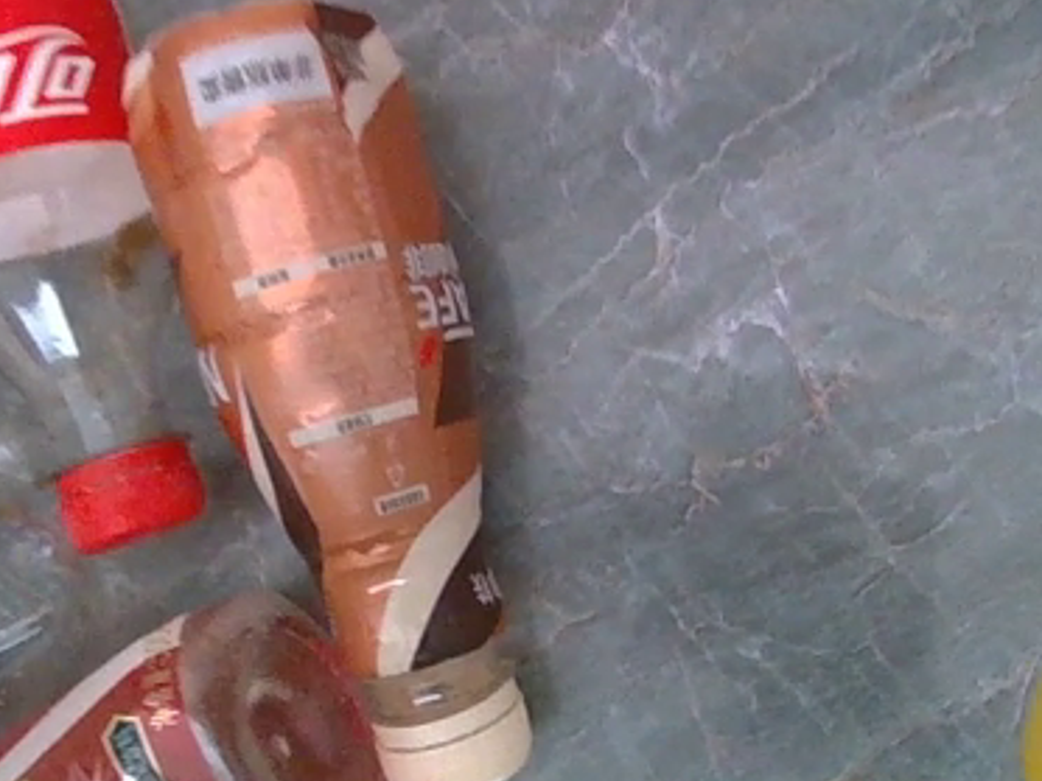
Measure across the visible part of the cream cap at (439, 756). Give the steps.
Real size ≈ 3.1 cm
Opposite edges: (388, 775), (530, 725)
Apparent size = √((530 - 388)² + (775 - 725)²) = 151 px
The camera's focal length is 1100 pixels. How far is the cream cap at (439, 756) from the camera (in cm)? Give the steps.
Distance = focal length × real size / apparent size = 1100 × 3.1 / 151 = 22.6 cm
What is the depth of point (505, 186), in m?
0.26
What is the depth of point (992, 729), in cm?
22.2
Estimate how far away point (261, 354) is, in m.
0.21
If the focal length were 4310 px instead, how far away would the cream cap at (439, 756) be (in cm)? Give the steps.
Distance = focal length × real size / apparent size = 4310 × 3.1 / 151 = 88.5 cm
